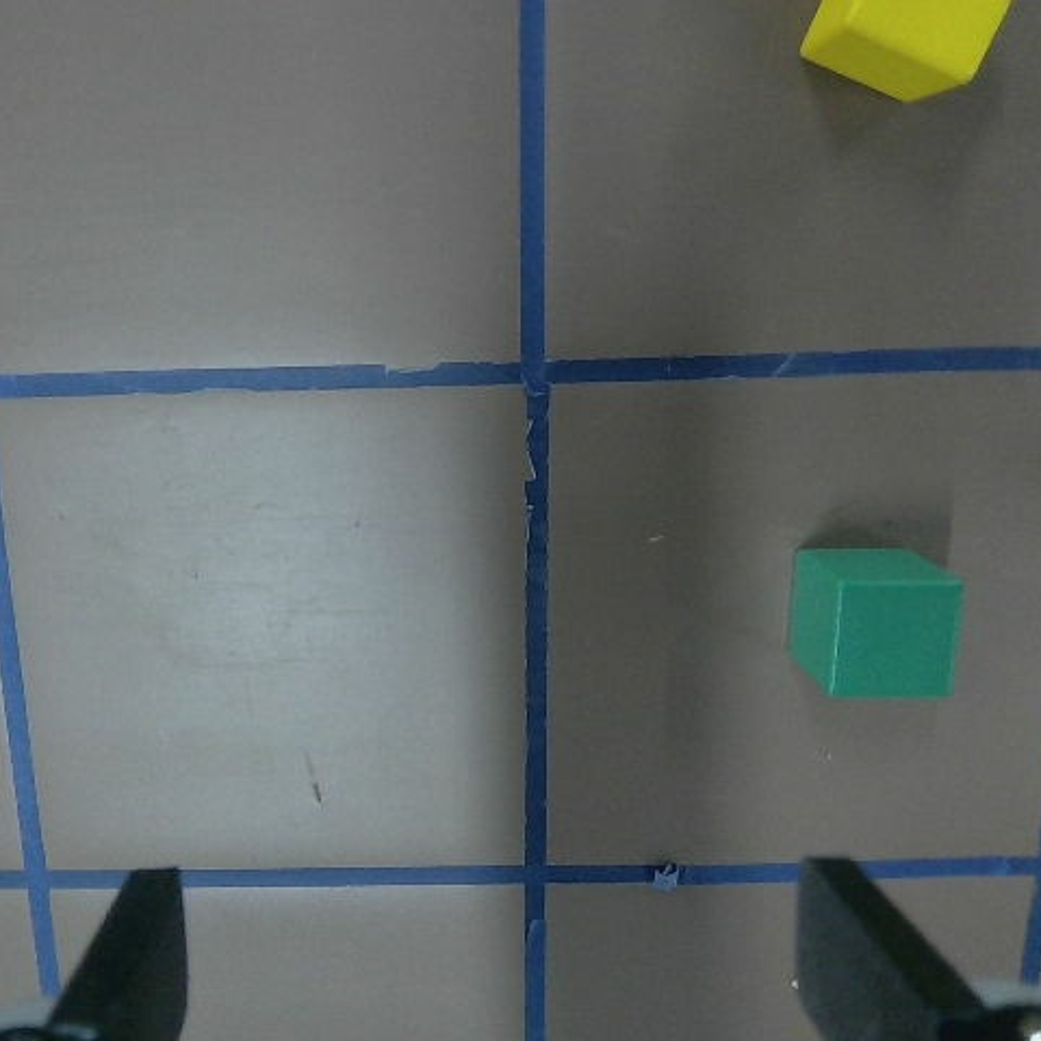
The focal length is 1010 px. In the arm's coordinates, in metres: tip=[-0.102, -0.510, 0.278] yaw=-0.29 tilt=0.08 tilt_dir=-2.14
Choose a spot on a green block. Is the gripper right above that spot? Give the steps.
Green block: pixel (872, 612)
Where the gripper would land: (452, 529)
Gap right in the picture ≈ 0.162 m
Gap up in the picture ≈ -0.027 m
Picture right, in the arm's axes = (cos(yaw), sin(yaw)) = (cos(-0.29), sin(-0.29)) = (0.958, -0.286)
Picture up, in the arm's axes = (-sin(yaw), cos(yaw)) = (0.286, 0.958)
Move = gap right × picture right + gap up × picture up = 0.162 × (0.958, -0.286) + (-0.027) × (0.286, 0.958) = (0.147, -0.072) m
Target = tip + move = (-0.102, -0.510) + (0.147, -0.072) = (0.045, -0.582) m
Distance to move = √(0.147² + (-0.072)²) = 0.164 m
Lined up (within 0.02 m)? 0.164 ≥ 0.02, so no
